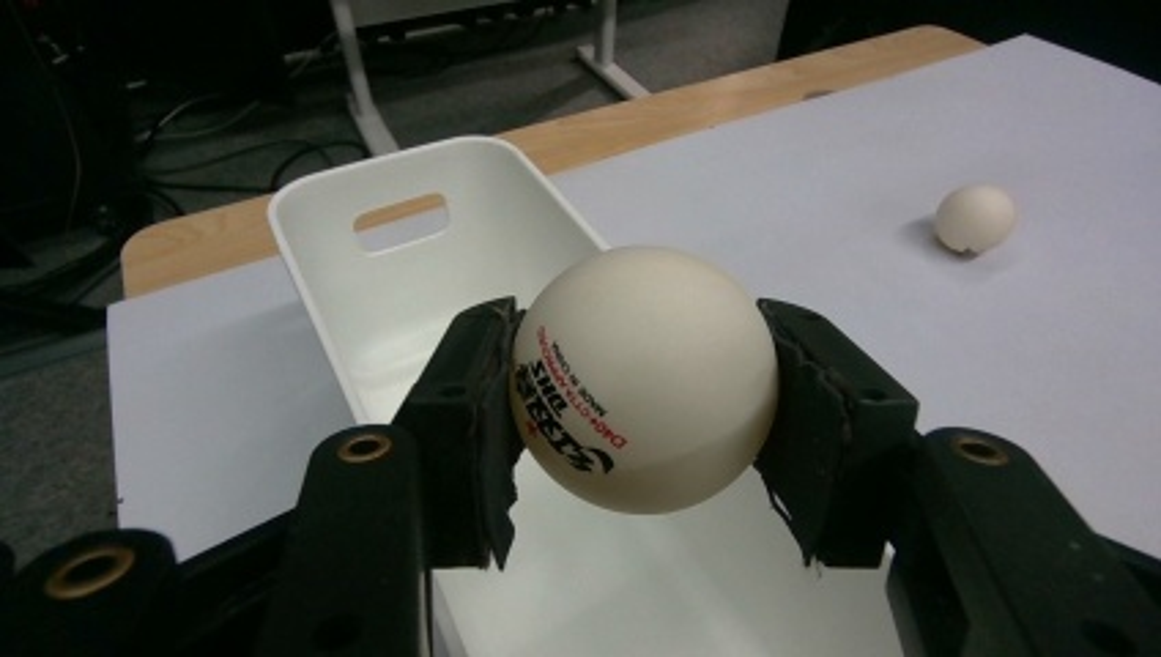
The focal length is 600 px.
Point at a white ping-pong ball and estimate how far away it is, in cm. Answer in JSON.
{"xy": [639, 376], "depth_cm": 8.0}
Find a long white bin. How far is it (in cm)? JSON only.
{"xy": [412, 275], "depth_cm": 27.4}
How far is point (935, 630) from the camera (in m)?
0.063
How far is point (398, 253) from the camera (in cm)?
26.5
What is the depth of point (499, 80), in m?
1.826
